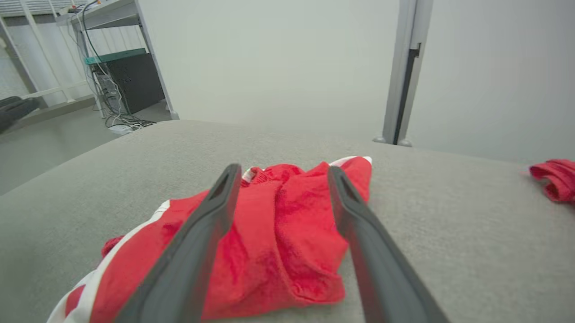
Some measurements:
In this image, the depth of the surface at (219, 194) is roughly 9.1 centimeters.
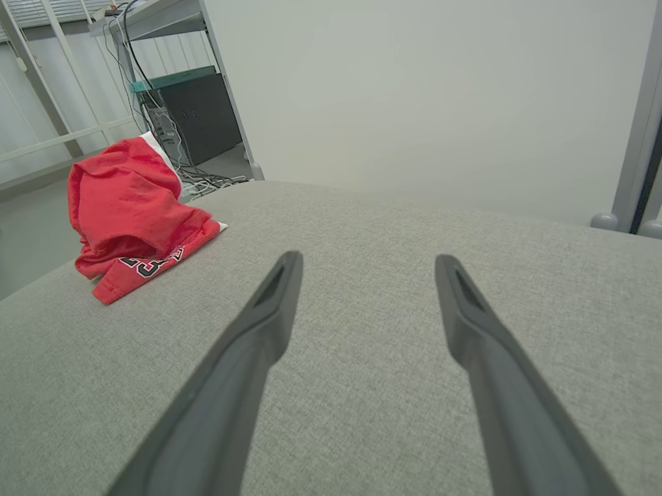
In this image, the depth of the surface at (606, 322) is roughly 19.3 centimeters.
